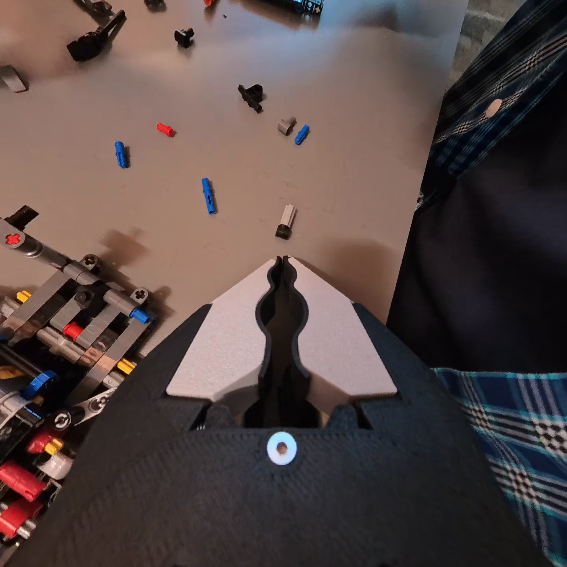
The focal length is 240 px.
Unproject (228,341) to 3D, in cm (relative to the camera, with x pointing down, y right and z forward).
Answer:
(1.9, -1.8, 7.9)

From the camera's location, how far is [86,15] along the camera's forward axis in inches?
6.88

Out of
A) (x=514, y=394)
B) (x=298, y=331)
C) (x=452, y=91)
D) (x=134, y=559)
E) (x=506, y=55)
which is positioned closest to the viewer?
(x=134, y=559)

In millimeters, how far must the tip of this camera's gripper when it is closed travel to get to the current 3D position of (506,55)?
217

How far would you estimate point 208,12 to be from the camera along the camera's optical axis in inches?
7.70

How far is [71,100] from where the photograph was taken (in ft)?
0.516

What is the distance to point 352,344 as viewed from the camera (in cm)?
7.7

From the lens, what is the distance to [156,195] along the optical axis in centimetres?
15.2

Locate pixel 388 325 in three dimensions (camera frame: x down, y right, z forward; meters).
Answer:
(0.032, 0.080, 0.181)

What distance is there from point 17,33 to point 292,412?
0.307 m

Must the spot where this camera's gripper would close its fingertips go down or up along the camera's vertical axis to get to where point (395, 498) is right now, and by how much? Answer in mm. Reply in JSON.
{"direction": "down", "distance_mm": 54}

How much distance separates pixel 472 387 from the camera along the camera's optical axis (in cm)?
12.1

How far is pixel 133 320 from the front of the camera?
0.122 meters

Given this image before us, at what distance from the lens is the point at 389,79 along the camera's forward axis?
214 mm

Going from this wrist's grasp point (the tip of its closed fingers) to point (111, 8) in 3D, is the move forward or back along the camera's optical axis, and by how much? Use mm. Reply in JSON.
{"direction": "forward", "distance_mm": 26}

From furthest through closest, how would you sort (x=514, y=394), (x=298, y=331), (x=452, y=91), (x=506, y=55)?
(x=452, y=91) → (x=506, y=55) → (x=514, y=394) → (x=298, y=331)

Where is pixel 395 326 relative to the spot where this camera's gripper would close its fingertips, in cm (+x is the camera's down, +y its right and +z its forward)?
(4.8, 8.4, 2.7)

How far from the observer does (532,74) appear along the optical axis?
0.484 ft

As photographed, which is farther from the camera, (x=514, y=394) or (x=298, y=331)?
(x=514, y=394)

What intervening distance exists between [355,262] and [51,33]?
10.47 inches

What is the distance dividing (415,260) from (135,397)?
0.195 m

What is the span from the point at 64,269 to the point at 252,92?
0.172m

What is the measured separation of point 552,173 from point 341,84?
163 mm

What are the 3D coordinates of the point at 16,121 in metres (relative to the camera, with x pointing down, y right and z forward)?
(-0.101, -0.165, 0.148)

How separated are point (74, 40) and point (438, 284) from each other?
31.0cm

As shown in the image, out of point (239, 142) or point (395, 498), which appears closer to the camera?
point (395, 498)

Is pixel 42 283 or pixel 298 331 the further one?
pixel 42 283
